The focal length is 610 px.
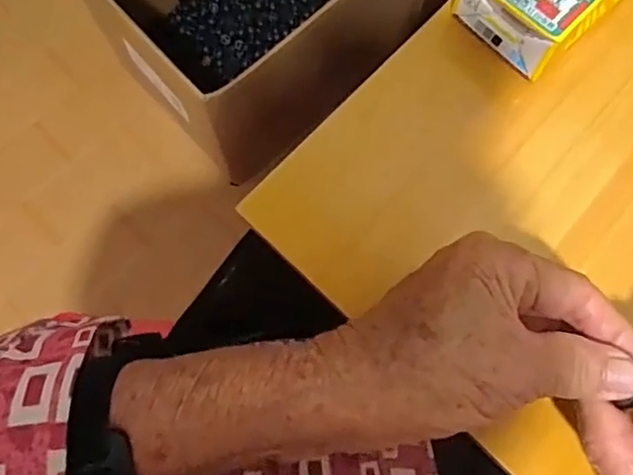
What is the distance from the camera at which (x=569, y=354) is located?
0.761ft

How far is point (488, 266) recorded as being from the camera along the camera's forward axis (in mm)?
232

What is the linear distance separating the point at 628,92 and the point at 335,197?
17.7 centimetres

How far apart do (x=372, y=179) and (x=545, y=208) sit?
0.09 meters

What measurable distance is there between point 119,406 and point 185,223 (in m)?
0.66

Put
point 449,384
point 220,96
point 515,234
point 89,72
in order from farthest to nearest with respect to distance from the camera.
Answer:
point 89,72 → point 220,96 → point 515,234 → point 449,384

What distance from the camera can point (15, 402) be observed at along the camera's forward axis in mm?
228

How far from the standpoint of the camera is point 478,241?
242mm

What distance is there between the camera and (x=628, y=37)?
338 millimetres

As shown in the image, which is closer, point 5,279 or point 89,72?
point 5,279

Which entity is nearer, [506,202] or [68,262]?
[506,202]

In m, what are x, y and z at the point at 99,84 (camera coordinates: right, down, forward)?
(-0.317, -0.226, 0.880)

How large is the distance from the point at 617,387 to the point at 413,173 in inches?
5.42

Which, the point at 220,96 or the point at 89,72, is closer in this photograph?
the point at 220,96

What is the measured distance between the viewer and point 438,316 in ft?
0.73

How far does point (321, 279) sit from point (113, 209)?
1.971 feet

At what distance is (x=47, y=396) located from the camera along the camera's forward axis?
0.23 m

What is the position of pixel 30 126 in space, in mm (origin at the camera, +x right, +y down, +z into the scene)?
(-409, -162, 873)

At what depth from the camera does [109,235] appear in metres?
0.83

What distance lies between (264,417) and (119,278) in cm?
66.1

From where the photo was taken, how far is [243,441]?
225mm

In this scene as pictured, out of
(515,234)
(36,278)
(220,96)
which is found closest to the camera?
(515,234)

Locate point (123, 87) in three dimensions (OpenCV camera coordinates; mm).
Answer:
(-280, -221, 874)
